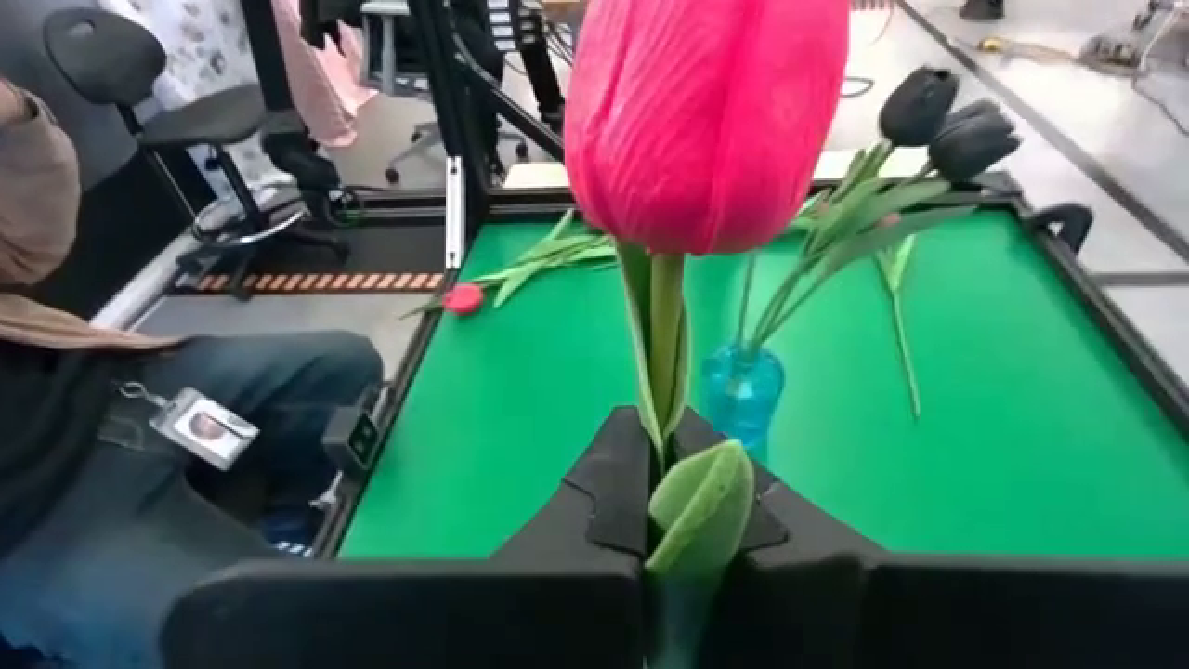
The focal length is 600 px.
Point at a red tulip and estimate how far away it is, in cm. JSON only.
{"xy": [708, 75], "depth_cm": 7.6}
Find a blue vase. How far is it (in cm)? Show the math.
Pixel: (740, 372)
Edge pixels: (702, 391), (776, 408)
Apparent size = √((776 - 702)² + (408 - 391)²) = 76 px
Real size ≈ 6.4 cm
Distance = focal length × real size / apparent size = 600 × 6.4 / 76 = 50.5 cm
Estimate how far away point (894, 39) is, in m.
3.91
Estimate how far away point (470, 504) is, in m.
0.54
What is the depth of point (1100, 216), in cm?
230.8
